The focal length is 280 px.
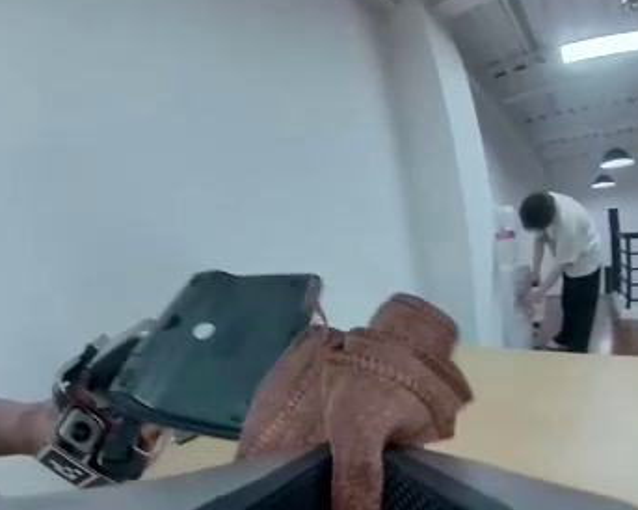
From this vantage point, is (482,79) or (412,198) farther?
(482,79)

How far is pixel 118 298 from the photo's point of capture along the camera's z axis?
0.613 m

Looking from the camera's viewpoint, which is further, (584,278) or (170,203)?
(584,278)

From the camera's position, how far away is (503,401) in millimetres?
474

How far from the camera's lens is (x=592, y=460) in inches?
9.17

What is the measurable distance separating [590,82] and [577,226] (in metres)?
2.617

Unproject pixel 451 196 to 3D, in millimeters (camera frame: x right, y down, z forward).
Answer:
(676, -323, 1361)

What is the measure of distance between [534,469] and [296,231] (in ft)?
2.961

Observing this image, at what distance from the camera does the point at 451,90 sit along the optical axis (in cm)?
142.3

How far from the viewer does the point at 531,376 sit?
0.526 metres

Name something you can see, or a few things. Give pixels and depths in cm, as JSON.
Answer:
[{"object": "cloth", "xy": [354, 384], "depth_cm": 9.1}]

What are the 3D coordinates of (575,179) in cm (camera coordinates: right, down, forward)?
(467.5, -161.9, 394.4)

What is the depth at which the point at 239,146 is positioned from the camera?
34.55 inches

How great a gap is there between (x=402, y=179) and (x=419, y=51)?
30.64 inches

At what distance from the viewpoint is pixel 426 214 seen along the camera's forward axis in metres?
1.454

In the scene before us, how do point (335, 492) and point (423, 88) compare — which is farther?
point (423, 88)

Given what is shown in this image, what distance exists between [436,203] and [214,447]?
1427 millimetres

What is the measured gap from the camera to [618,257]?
2.527 m
